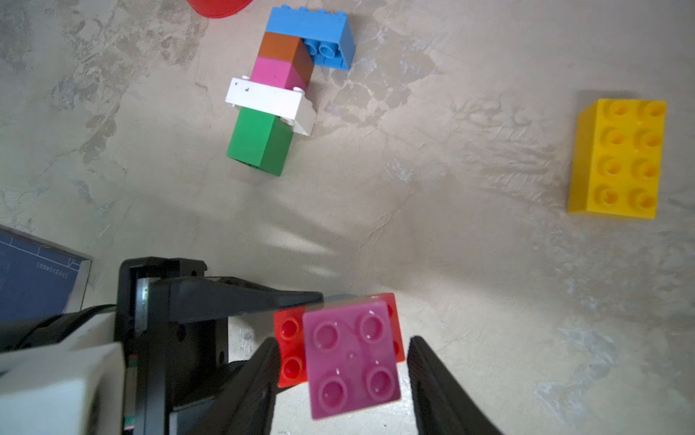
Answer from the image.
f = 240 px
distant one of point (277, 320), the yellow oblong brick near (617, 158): the yellow oblong brick near (617, 158)
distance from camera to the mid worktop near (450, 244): 17.9 cm
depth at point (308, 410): 19.4 cm
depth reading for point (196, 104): 24.5 cm
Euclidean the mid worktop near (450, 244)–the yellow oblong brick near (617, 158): 10.3 cm
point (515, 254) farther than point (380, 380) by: 7.9 cm
